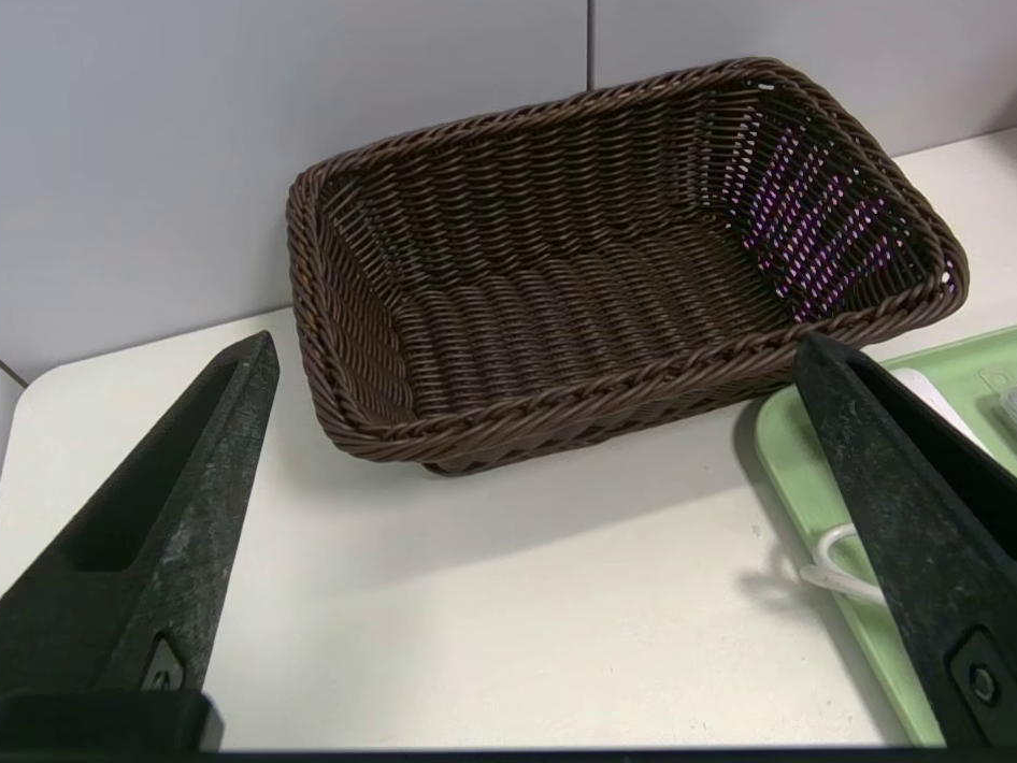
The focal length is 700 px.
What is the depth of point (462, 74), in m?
0.370
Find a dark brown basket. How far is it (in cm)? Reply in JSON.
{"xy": [575, 259], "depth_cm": 45.2}
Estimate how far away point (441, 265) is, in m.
0.443
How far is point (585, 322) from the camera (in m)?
0.421
